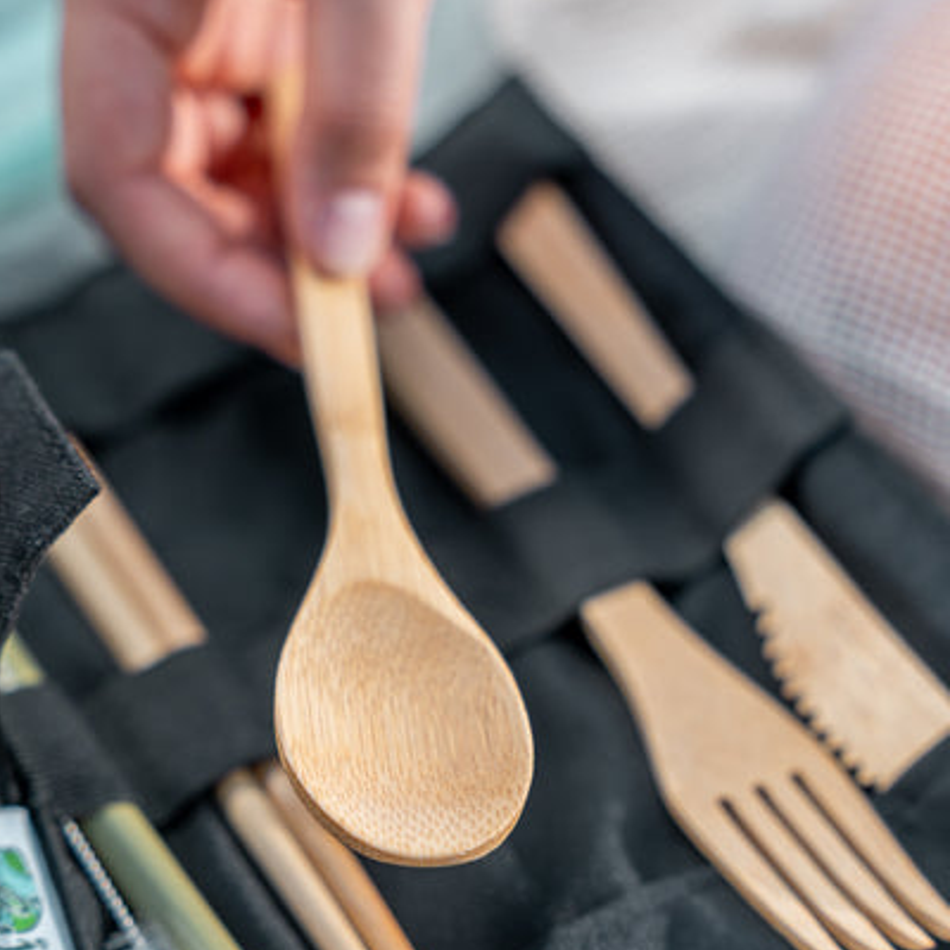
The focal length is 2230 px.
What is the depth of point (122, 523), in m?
0.426
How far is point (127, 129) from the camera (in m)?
0.459
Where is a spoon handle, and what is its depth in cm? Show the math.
Pixel: (338, 352)
Opposite edges: (281, 77), (366, 504)
Apparent size = sqrt((366 - 281)**2 + (504 - 77)**2) = 435 px
Actual size ~ 8.1 cm
Depth = focal length * actual size / apparent size = 2230 * 8.1 / 435 = 41.5 cm
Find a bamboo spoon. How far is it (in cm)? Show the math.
Pixel: (388, 628)
Opposite edges: (281, 86), (431, 863)
Apparent size = sqrt((431 - 281)**2 + (863 - 86)**2) = 791 px
Actual size ~ 12.6 cm
Depth = focal length * actual size / apparent size = 2230 * 12.6 / 791 = 35.5 cm
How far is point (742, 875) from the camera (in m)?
0.367
